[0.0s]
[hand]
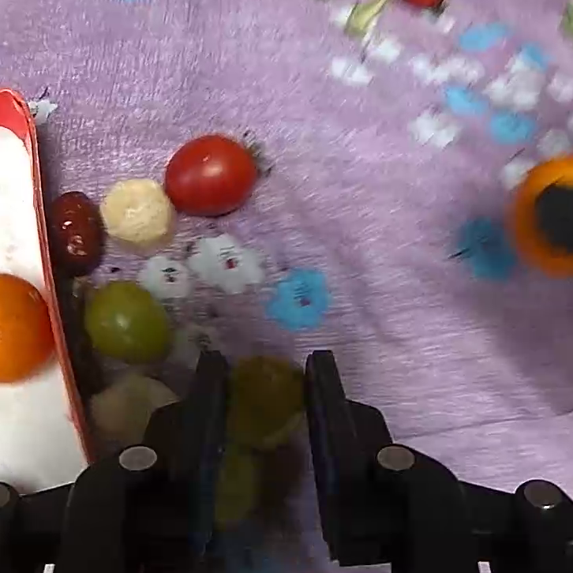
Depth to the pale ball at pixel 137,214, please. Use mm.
about 165 millimetres

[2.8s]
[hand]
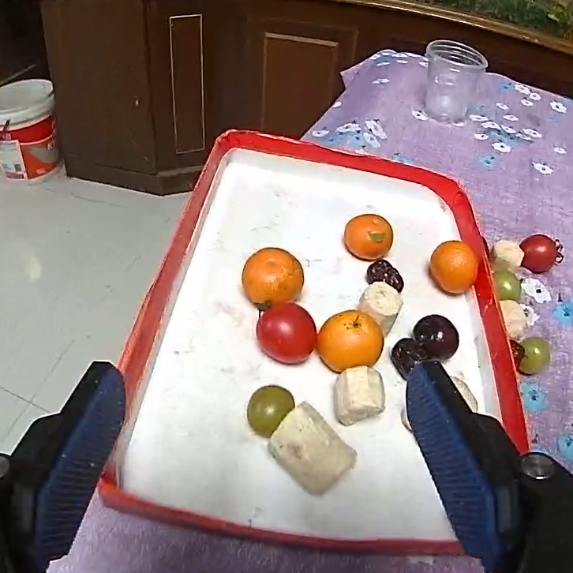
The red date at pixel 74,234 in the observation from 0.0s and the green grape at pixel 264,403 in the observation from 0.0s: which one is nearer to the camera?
the green grape

